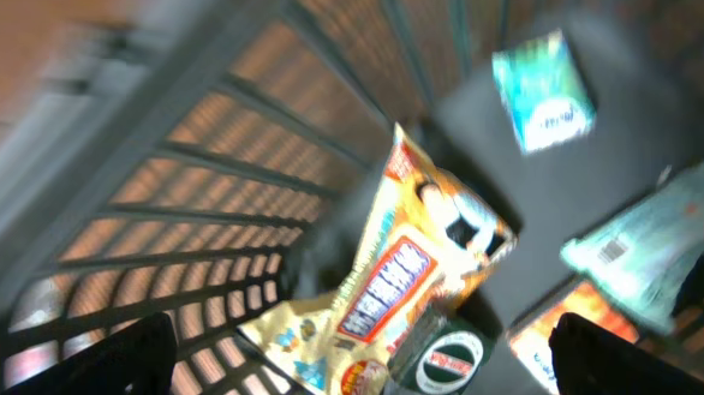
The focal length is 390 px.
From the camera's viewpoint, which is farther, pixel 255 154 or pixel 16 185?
pixel 255 154

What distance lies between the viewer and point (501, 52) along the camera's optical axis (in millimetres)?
307

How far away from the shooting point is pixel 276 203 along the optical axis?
26.7 cm

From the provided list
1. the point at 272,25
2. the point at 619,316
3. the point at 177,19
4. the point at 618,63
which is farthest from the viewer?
the point at 618,63

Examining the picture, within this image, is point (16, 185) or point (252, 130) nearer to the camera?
point (16, 185)

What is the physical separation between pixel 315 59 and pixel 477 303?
0.240 m

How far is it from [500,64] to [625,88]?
0.313 ft

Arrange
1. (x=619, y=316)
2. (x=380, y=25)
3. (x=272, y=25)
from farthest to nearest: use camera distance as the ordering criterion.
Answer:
(x=619, y=316) > (x=380, y=25) > (x=272, y=25)

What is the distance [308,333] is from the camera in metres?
0.277

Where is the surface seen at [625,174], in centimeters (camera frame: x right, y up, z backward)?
(20.7, 1.7, -28.9)

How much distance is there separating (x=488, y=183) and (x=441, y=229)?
7.0cm

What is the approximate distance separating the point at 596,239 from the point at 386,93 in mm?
189

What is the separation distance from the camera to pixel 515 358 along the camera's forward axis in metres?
0.308

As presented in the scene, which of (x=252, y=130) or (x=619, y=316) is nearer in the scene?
(x=252, y=130)

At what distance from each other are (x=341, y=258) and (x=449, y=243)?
0.107m

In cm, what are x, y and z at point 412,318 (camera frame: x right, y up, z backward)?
(4.6, -9.2, -29.4)

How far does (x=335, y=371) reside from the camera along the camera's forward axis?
284 mm

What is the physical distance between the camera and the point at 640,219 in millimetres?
269

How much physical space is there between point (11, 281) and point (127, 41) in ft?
0.361

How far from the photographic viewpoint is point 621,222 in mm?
276

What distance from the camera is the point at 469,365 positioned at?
297mm

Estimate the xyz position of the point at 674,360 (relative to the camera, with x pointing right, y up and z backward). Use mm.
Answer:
(204, -103, -239)

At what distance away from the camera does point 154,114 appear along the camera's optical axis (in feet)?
0.462
